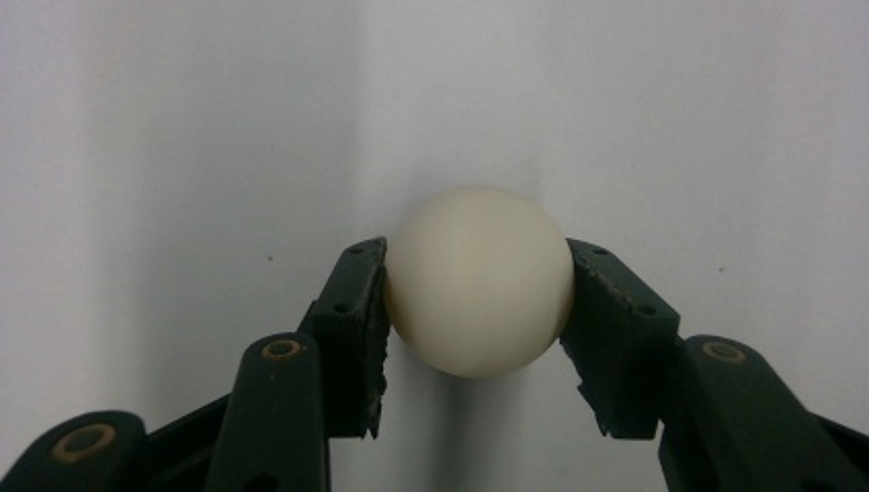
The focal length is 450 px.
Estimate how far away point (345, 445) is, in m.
0.138
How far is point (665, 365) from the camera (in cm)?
6.6
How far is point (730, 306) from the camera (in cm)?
12.8
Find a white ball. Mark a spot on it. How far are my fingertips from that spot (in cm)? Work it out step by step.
Where the fingertips would meet: at (472, 275), depth ≈ 11.4 cm
White ball: at (478, 255), depth ≈ 7.3 cm
Ahead = object depth − fingertip depth = 7.3 − 11.4 = -4.1 cm
Right of the fingertips ≈ -0.2 cm
Down from the fingertips ≈ -0.6 cm
Total distance = √(ahead² + right² + down²) = √((-4.1)² + (-0.2)² + (-0.6)²) = 4.1 cm
